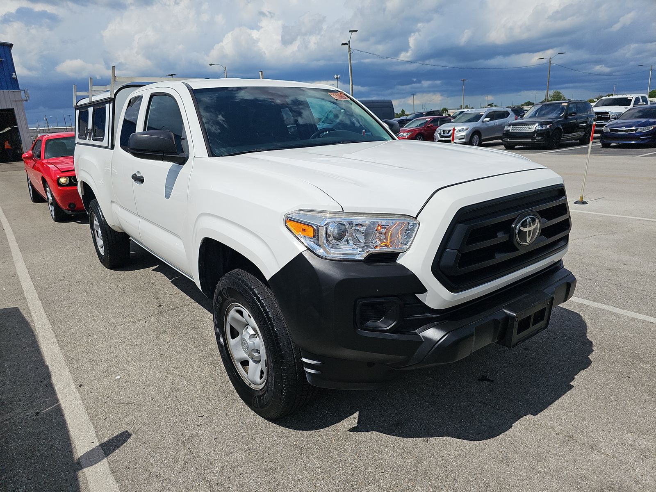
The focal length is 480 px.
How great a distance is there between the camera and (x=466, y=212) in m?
2.27

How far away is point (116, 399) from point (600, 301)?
3.96m

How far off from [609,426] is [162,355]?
117 inches

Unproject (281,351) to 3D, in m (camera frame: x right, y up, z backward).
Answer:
(-0.23, -0.52, -2.40)

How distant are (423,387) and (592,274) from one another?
2.89m

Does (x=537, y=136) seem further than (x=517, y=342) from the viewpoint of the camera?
Yes

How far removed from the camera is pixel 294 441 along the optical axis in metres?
2.62

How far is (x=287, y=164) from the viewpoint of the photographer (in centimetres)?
281

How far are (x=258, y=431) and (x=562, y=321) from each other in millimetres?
2610

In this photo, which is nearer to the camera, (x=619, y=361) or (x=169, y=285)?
(x=619, y=361)

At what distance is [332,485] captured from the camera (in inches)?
90.7

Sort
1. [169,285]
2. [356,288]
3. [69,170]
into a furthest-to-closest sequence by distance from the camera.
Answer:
[69,170] > [169,285] > [356,288]

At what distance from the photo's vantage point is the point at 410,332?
2.25m

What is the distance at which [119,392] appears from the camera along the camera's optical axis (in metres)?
3.16

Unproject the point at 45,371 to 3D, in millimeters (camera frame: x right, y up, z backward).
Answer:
(-2028, -902, -3459)

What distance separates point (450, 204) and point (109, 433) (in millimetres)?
2267

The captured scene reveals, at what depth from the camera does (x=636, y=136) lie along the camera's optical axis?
60.5 ft

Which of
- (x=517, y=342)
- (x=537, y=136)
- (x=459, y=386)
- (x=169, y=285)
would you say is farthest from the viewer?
(x=537, y=136)

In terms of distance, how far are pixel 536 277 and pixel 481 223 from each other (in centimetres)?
77

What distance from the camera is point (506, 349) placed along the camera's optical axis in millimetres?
3543

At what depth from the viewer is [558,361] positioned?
10.9 feet

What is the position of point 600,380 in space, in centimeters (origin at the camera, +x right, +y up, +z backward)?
(173, -85, -305)
